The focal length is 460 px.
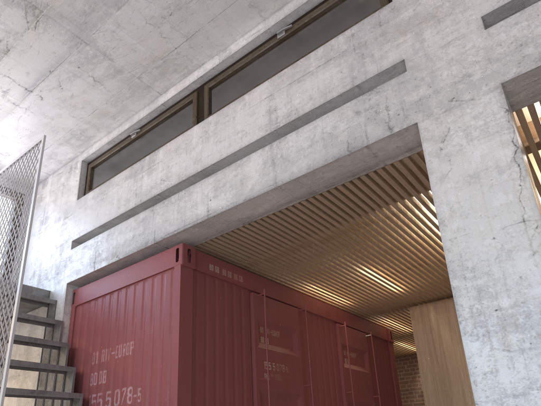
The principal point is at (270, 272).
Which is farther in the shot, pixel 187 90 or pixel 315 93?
pixel 187 90

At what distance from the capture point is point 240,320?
4.96m

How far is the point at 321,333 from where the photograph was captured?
6242 mm

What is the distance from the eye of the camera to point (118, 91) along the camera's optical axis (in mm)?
5212

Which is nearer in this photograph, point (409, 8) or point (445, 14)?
point (445, 14)

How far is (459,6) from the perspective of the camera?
3140 millimetres

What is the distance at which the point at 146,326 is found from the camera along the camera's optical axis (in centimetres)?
452

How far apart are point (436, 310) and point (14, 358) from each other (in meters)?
5.68

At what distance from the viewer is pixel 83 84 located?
5097mm

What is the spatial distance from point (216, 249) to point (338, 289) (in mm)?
2071

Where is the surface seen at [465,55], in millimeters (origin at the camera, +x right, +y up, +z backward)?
(1265, 1413, -3011)

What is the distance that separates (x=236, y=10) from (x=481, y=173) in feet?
9.59

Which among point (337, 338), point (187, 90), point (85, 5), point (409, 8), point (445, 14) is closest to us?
point (445, 14)

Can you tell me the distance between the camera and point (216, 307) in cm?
471

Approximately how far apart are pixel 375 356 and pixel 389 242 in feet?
10.0

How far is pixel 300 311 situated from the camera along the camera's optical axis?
598cm

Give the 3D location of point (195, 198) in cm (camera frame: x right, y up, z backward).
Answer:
(-71, 70, -439)

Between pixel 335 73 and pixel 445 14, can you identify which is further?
pixel 335 73

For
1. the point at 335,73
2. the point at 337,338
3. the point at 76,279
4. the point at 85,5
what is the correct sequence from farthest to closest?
the point at 337,338 → the point at 76,279 → the point at 85,5 → the point at 335,73

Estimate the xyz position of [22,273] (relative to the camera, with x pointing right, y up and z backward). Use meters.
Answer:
(-2.13, 0.00, -3.98)

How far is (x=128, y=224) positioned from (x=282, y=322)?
2.07m

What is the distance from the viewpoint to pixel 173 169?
4745mm

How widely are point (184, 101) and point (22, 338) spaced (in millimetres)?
3030
